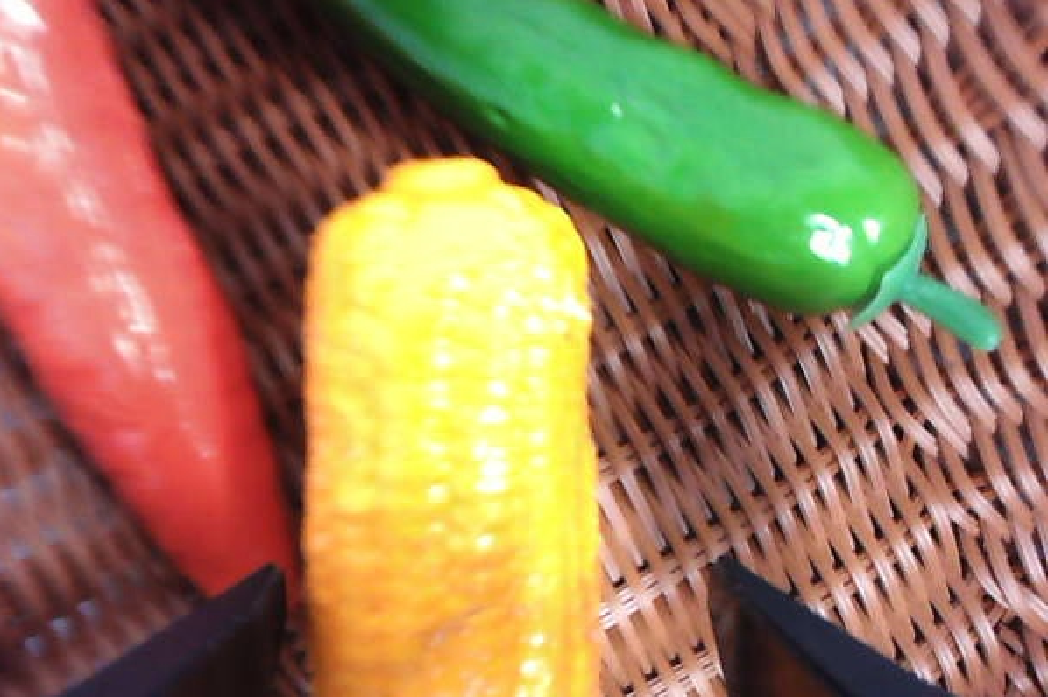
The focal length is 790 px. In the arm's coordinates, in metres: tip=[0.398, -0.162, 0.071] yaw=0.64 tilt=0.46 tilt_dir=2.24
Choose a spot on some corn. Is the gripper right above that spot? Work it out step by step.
Corn: pixel (451, 496)
Where the gripper would land: (506, 582)
Gap right in the picture ≈ -0.008 m
Gap up in the picture ≈ 0.013 m
Picture right, in the arm's axes = (cos(yaw), sin(yaw)) = (cos(0.64), sin(0.64)) = (0.802, 0.597)
Picture up, in the arm's axes = (-sin(yaw), cos(yaw)) = (-0.597, 0.802)
Move = gap right × picture right + gap up × picture up = -0.008 × (0.802, 0.597) + 0.013 × (-0.597, 0.802) = (-0.014, 0.006) m
New position = tip + move = (0.398, -0.162) + (-0.014, 0.006) = (0.384, -0.156) m
Length of the move = √((-0.014)² + 0.006²) = 0.015 m
Lined up (within 0.02 m)? 0.015 < 0.02, so yes
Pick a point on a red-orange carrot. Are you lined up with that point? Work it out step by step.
Red-orange carrot: pixel (84, 303)
Where the gripper would land: (506, 582)
Gap right in the picture ≈ -0.066 m
Gap up in the picture ≈ 0.043 m
Picture right, in the arm's axes = (cos(yaw), sin(yaw)) = (cos(0.64), sin(0.64)) = (0.802, 0.597)
Picture up, in the arm's axes = (-sin(yaw), cos(yaw)) = (-0.597, 0.802)
Move = gap right × picture right + gap up × picture up = -0.066 × (0.802, 0.597) + 0.043 × (-0.597, 0.802) = (-0.079, -0.005) m
New position = tip + move = (0.398, -0.162) + (-0.079, -0.005) = (0.319, -0.167) m
Length of the move = √((-0.079)² + (-0.005)²) = 0.079 m
Lined up (within 0.02 m)? 0.079 ≥ 0.02, so no
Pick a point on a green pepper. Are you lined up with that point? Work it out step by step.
Green pepper: pixel (661, 128)
Where the gripper would land: (506, 582)
Gap right in the picture ≈ 0.027 m
Gap up in the picture ≈ 0.075 m
Picture right, in the arm's axes = (cos(yaw), sin(yaw)) = (cos(0.64), sin(0.64)) = (0.802, 0.597)
Picture up, in the arm's axes = (-sin(yaw), cos(yaw)) = (-0.597, 0.802)
Move = gap right × picture right + gap up × picture up = 0.027 × (0.802, 0.597) + 0.075 × (-0.597, 0.802) = (-0.023, 0.076) m
New position = tip + move = (0.398, -0.162) + (-0.023, 0.076) = (0.375, -0.086) m
Length of the move = √((-0.023)² + 0.076²) = 0.079 m
Lined up (within 0.02 m)? 0.079 ≥ 0.02, so no
